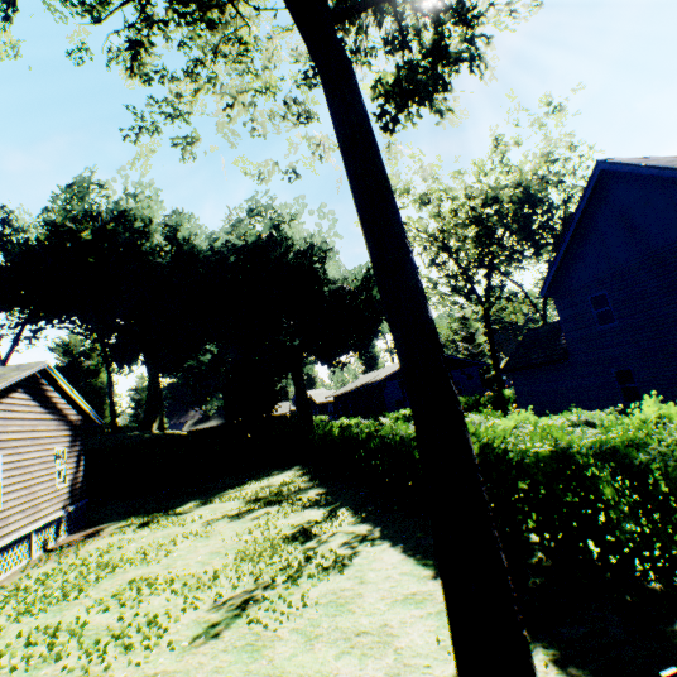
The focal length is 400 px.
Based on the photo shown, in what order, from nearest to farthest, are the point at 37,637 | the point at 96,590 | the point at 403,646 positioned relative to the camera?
the point at 403,646 < the point at 37,637 < the point at 96,590

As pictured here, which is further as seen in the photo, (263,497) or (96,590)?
(263,497)

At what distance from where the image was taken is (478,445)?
8.13 metres

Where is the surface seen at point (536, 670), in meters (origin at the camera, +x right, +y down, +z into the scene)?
(2.16, 3.62, 4.67)

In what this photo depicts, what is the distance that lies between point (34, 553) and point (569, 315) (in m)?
24.6

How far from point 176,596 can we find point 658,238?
19899 millimetres

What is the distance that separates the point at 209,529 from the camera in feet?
43.5

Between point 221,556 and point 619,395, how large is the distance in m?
18.0

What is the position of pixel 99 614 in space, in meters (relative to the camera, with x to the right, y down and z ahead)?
(-4.83, 5.54, 8.25)

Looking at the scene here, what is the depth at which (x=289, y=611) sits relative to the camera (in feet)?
22.7

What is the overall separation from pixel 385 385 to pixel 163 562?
29.0 metres

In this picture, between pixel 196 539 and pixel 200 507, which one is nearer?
pixel 196 539

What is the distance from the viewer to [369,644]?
5.71 meters

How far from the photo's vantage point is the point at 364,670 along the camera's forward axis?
17.1 ft

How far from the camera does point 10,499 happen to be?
501 inches

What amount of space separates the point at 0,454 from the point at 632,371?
24.0 meters

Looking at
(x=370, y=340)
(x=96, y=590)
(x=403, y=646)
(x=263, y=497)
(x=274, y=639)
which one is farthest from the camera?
(x=370, y=340)

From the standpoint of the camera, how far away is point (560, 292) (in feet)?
69.0

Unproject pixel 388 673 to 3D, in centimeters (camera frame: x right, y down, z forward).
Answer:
(59, 401, 506)

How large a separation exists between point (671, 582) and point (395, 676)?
10.6ft

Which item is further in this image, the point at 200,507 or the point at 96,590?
the point at 200,507

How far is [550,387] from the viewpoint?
22.7 meters

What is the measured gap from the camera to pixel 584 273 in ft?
64.0
